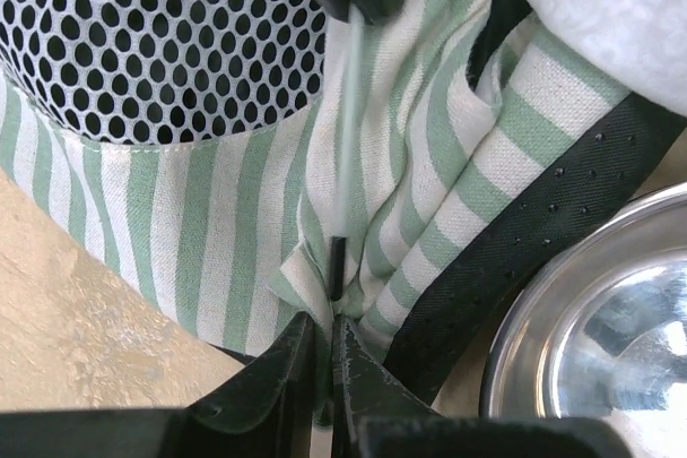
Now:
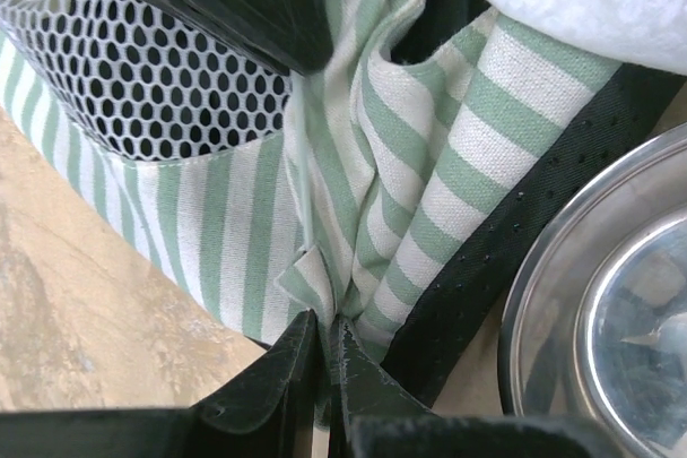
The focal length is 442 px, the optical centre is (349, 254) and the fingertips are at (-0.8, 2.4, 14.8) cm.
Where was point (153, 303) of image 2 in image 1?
[74, 306]
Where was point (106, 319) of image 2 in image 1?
[10, 321]
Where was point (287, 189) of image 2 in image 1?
[273, 189]
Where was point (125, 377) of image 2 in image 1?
[28, 389]
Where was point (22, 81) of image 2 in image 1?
out of view
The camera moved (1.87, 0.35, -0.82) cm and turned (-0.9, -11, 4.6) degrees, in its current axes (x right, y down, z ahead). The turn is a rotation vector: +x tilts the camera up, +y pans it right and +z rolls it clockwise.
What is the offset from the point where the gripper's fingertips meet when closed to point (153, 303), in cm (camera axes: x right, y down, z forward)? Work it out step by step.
Match in image 1: (74, 306)
Lens distortion: small
Corrected for the turn = (74, 306) rotated by (0.9, 11, -4.6) degrees = (185, 311)
Shift in x = 185 - 153 = 32 px
Pixels from centre = 185 - 349 = -164 px
Depth = (focal length · move right - pixels from centre · move ahead) / shift = (442 · 1.87 - (-164) · (-0.82)) / 32 = (826.54 - 134.48) / 32 = 692.06 / 32 = 21.6 cm
Right of the camera = (x - centre x) · depth / focal length = (153 - 349) · 21.6 / 442 = -9.6 cm
Down from the camera = (y - centre y) · depth / focal length = (303 - 254) · 21.6 / 442 = 2.4 cm
Offset = (right, down, depth) - fingertips = (-9.6, 2.4, 21.6) - (-0.8, 2.4, 14.8) = (-8.8, 0.0, 6.8) cm
Would the fingertips close on that exact spot? no
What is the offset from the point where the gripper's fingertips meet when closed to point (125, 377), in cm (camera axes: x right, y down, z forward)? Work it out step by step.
Match in image 1: (28, 389)
Lens distortion: small
Corrected for the turn = (28, 389) rotated by (0.9, 11, -4.6) degrees = (154, 387)
Shift in x = 154 - 125 = 29 px
Pixels from centre = 154 - 349 = -195 px
Depth = (focal length · move right - pixels from centre · move ahead) / shift = (442 · 1.87 - (-195) · (-0.82)) / 29 = (826.54 - 159.9) / 29 = 666.64 / 29 = 23.0 cm
Right of the camera = (x - centre x) · depth / focal length = (125 - 349) · 23.0 / 442 = -11.7 cm
Down from the camera = (y - centre y) · depth / focal length = (377 - 254) · 23.0 / 442 = 6.4 cm
Offset = (right, down, depth) - fingertips = (-11.7, 6.4, 23.0) - (-0.8, 2.4, 14.8) = (-10.9, 4.0, 8.2) cm
Would the fingertips close on that exact spot? no
